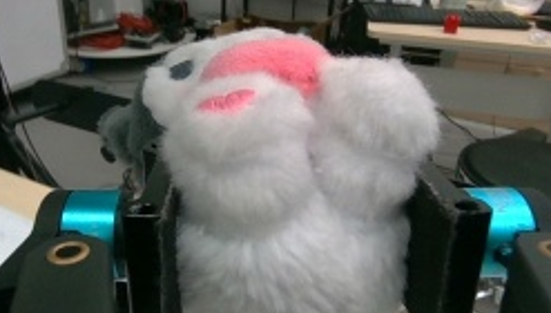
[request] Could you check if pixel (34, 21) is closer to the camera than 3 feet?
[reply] nope
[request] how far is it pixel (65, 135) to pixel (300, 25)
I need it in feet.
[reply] 4.4
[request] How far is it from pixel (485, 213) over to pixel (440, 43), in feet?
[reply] 4.1
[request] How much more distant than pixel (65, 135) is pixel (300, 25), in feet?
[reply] 1.8
